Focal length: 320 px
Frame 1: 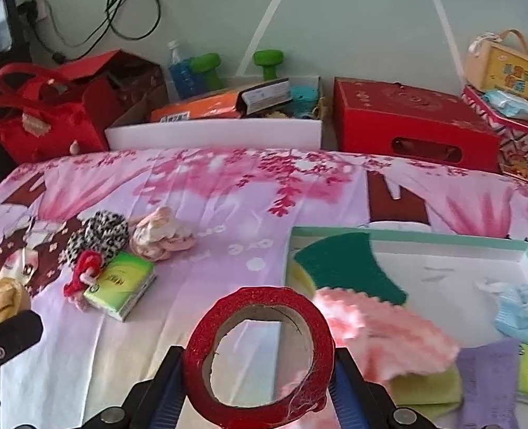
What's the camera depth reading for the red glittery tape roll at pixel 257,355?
24.3 cm.
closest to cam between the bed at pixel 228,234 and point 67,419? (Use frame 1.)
Point 67,419.
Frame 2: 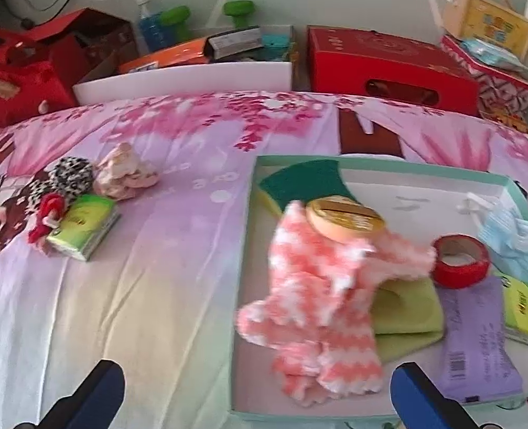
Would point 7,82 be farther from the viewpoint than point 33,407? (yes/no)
Yes.
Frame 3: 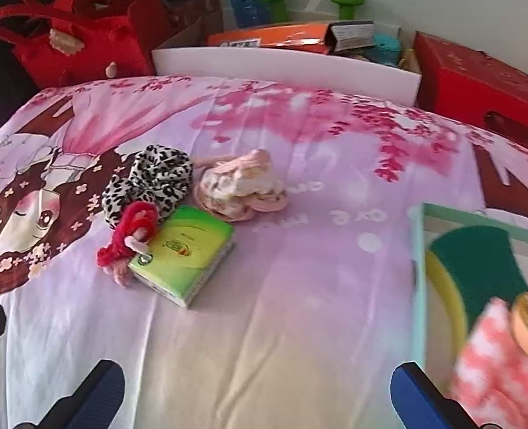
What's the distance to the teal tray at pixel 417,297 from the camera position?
18.8 cm.
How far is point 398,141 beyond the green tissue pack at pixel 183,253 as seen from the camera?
12.4 cm.
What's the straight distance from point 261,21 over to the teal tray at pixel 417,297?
65.1 cm.
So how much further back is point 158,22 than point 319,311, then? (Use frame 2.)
50.0 cm.
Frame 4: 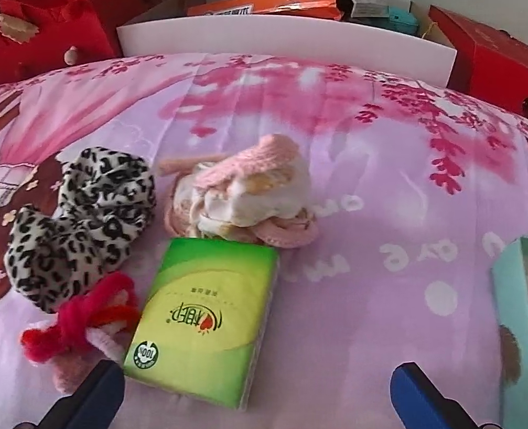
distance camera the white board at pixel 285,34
31.6 cm.
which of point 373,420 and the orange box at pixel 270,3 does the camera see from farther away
The orange box at pixel 270,3.
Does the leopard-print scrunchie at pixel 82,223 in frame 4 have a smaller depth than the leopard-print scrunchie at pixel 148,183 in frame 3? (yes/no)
Yes.
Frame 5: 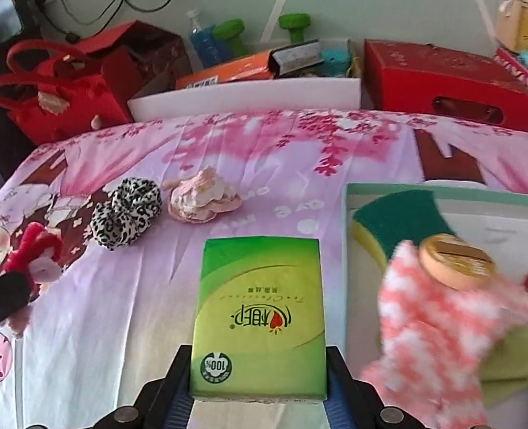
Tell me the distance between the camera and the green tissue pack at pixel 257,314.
10.7 cm.
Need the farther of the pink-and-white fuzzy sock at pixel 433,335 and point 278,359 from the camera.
The pink-and-white fuzzy sock at pixel 433,335.
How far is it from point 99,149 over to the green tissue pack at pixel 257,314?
48.7 cm.
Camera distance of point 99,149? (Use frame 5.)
48.3 cm.
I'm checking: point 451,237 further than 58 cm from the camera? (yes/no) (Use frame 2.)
No.
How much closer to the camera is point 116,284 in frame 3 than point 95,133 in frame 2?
21.3 cm.
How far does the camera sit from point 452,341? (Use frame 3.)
17.9 cm.
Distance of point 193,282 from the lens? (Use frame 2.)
24.5 cm.
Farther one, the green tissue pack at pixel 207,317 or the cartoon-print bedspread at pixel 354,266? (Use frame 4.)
The cartoon-print bedspread.
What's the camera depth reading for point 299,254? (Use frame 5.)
12.3 cm.
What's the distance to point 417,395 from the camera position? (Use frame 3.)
7.9 cm.
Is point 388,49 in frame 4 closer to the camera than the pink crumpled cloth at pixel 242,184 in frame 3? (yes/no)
No.
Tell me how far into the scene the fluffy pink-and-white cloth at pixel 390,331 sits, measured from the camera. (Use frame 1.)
18.8 cm.
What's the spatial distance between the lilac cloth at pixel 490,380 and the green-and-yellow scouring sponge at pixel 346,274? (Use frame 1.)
15.1 cm.
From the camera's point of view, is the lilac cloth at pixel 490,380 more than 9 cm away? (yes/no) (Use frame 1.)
Yes.
